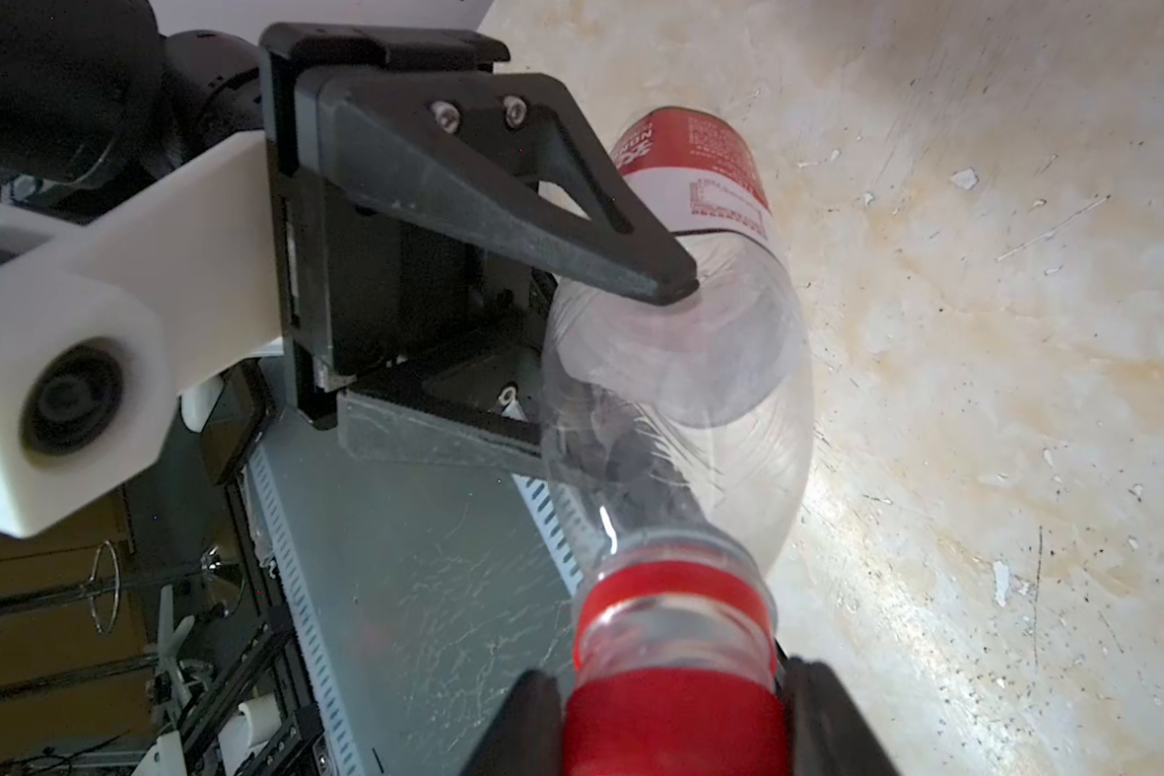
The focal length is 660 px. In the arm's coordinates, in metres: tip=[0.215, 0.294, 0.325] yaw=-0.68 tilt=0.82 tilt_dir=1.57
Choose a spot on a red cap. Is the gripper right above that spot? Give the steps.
Red cap: at (676, 768)
Where the gripper would land: (676, 702)
Offset right in the picture ≈ 0.010 m
Offset up in the picture ≈ 0.000 m
Picture right, in the arm's axes = (cos(yaw), sin(yaw)) = (cos(-0.68), sin(-0.68)) = (0.778, -0.629)
Picture up, in the arm's axes = (-sin(yaw), cos(yaw)) = (0.629, 0.778)
Move = offset right × picture right + offset up × picture up = 0.010 × (0.778, -0.629) + 0.000 × (0.629, 0.778) = (0.008, -0.006) m
Goal = tip + move = (0.215, 0.294) + (0.008, -0.006) = (0.223, 0.288) m
Distance to move = √(0.008² + (-0.006)²) = 0.010 m
Lined up (within 0.02 m)? 0.010 < 0.02, so yes
